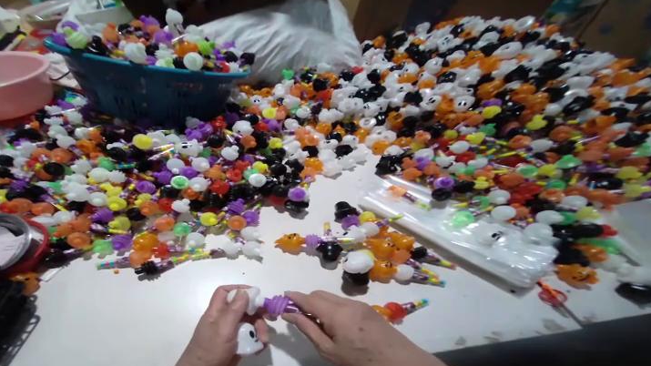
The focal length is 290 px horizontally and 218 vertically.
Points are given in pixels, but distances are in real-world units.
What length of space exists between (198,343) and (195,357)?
0.053ft

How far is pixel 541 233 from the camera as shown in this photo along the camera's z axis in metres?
0.54

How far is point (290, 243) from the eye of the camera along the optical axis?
458 mm

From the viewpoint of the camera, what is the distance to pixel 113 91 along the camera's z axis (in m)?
0.51

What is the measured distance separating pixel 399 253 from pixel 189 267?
1.125ft

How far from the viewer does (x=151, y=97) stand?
523 millimetres

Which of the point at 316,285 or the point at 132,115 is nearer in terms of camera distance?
the point at 316,285

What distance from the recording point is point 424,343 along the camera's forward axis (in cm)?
37.9

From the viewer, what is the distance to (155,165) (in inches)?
19.43

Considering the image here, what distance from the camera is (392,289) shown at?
0.45 meters

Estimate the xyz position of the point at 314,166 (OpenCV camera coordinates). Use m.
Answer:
(-0.028, -0.044, 0.660)

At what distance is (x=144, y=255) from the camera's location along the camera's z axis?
381 mm

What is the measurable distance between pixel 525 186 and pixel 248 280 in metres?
0.54

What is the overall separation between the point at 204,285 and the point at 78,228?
9.35 inches

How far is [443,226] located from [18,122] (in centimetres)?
100.6

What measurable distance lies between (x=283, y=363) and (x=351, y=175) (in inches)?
20.10

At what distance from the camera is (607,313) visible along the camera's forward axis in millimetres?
500

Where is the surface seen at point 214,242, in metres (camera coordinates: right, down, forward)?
(-0.183, 0.128, 0.445)

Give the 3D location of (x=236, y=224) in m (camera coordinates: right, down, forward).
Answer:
(-0.142, 0.086, 0.445)
